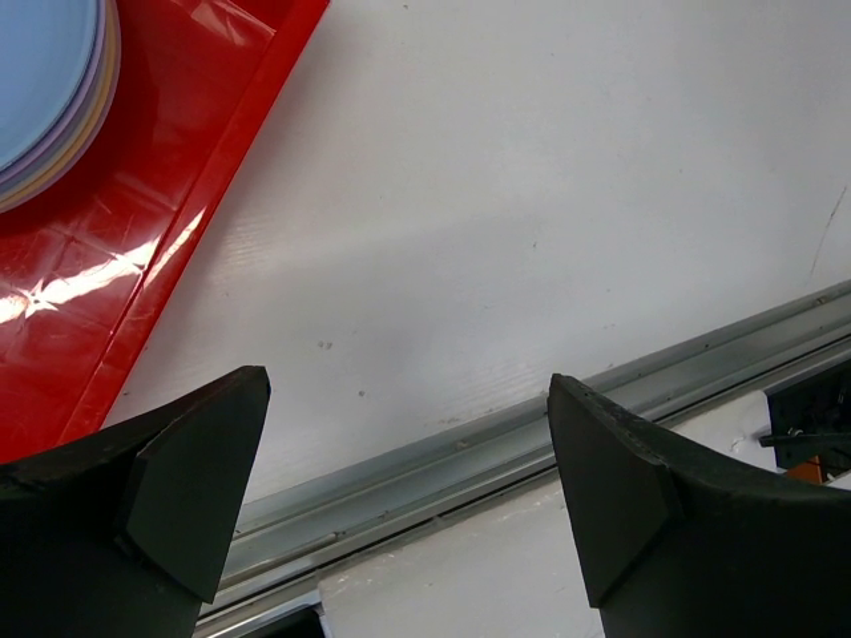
side offset the blue plate located at <45, 33>: 156 millimeters to the left
TCP to the blue plate located at <45, 33> along tool axis: 150 millimeters
